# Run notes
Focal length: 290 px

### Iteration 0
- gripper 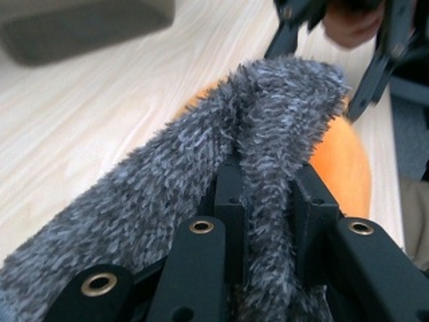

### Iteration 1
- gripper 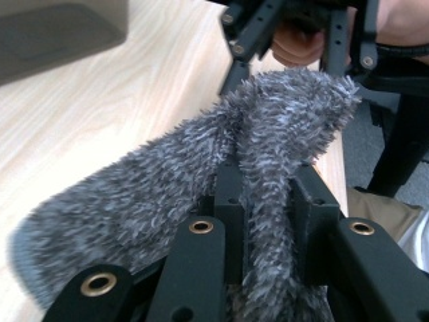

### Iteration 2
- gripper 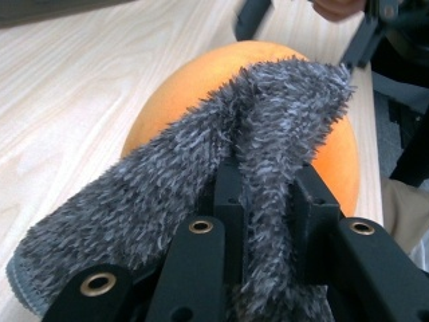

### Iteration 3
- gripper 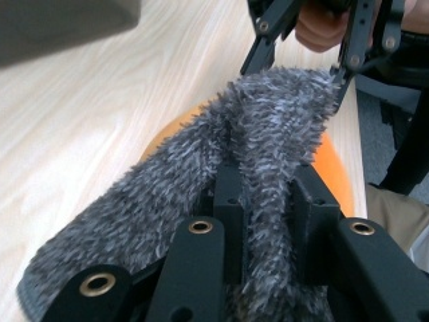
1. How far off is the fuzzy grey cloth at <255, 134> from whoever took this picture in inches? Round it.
4
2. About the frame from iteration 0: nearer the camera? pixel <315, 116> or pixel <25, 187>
pixel <315, 116>
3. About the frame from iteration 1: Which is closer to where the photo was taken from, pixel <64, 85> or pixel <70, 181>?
pixel <70, 181>
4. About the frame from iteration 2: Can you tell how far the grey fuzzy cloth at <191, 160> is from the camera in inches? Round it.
4
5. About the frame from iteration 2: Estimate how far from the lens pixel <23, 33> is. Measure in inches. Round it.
11
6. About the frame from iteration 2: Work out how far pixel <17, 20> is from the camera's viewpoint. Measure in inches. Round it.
11
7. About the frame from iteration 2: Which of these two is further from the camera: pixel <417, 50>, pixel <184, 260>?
pixel <417, 50>
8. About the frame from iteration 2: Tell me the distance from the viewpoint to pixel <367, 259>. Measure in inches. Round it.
2
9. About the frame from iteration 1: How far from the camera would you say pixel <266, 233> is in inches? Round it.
3
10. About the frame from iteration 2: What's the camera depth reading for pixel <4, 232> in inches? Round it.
7
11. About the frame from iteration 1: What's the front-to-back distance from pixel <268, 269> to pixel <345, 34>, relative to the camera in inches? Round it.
4
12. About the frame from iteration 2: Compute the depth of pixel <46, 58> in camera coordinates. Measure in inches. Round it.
10
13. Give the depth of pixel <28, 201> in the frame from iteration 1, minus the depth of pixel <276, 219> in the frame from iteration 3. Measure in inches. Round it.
6
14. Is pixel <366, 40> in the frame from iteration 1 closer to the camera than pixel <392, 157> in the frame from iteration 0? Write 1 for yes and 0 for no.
1
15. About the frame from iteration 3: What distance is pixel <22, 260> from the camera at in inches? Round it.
7
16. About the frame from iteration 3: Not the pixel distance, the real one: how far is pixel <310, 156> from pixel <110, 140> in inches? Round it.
8
